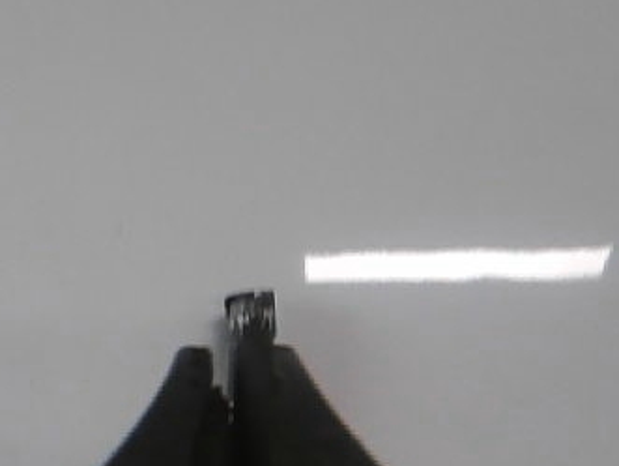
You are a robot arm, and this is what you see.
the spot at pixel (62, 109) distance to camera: 405 mm
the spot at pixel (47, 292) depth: 399 mm
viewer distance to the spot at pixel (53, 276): 400 mm
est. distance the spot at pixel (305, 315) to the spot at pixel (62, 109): 143 mm
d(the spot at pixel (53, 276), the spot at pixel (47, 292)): 8 mm
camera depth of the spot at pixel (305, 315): 408 mm
